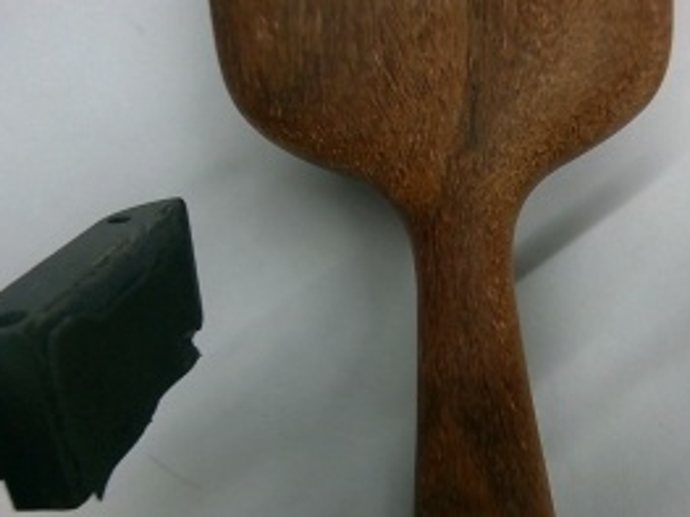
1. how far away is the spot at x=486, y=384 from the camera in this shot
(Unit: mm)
82 mm
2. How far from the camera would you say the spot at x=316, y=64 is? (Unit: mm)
96 mm
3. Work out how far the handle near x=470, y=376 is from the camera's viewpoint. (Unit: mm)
83 mm
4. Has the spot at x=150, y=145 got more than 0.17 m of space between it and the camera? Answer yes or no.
No
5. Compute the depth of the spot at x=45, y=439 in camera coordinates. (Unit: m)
0.067 m
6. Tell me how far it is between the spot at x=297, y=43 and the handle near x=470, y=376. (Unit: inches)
2.4 in
